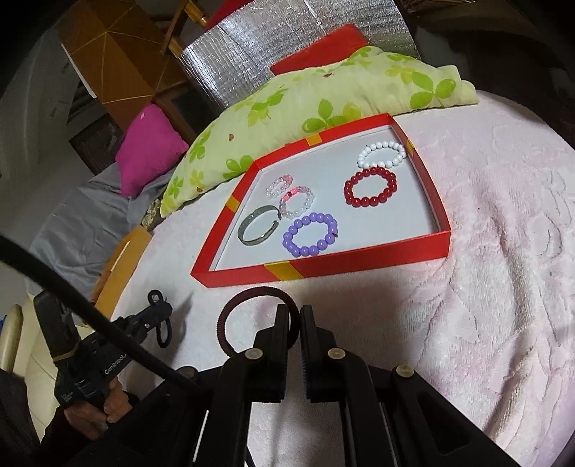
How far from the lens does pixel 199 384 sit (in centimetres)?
6.4

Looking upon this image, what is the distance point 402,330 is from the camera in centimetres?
12.9

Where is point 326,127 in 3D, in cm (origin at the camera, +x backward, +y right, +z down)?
(-37.4, 6.7, -24.3)

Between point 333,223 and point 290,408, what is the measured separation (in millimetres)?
168

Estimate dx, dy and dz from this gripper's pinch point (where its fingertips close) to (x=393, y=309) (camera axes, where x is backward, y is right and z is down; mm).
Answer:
(-13, 71, 3)

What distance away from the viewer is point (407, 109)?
307 millimetres

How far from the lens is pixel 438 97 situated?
26.0 cm

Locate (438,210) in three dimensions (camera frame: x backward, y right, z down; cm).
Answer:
(-14.7, 11.8, -3.4)

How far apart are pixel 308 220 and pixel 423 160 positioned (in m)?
0.17

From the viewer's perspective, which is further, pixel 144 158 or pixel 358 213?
pixel 144 158

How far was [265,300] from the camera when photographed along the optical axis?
0.21m

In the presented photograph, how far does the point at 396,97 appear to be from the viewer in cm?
29.7

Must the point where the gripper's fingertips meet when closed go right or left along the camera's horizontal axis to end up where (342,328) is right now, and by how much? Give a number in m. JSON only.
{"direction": "right", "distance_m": 0.036}

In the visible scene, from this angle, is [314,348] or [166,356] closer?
[314,348]

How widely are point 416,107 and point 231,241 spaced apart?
40.7 cm

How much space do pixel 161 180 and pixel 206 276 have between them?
29.16 inches

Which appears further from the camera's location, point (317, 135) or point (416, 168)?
point (317, 135)

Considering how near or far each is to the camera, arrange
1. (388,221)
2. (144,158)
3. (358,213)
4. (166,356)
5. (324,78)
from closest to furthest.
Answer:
(388,221)
(358,213)
(166,356)
(324,78)
(144,158)

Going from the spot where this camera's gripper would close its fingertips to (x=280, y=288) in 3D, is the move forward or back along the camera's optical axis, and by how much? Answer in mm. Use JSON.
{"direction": "forward", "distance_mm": 78}

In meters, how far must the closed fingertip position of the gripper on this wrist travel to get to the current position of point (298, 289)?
0.07

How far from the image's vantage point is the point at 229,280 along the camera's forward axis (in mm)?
234

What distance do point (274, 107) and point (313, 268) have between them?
387mm

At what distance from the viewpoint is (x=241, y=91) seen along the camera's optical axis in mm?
845

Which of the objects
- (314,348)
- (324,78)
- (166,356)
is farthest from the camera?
(324,78)

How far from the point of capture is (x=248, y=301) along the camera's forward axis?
0.720ft

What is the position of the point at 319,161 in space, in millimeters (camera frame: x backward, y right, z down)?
(-319, 43, -141)

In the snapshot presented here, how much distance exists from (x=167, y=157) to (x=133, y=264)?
0.48 metres
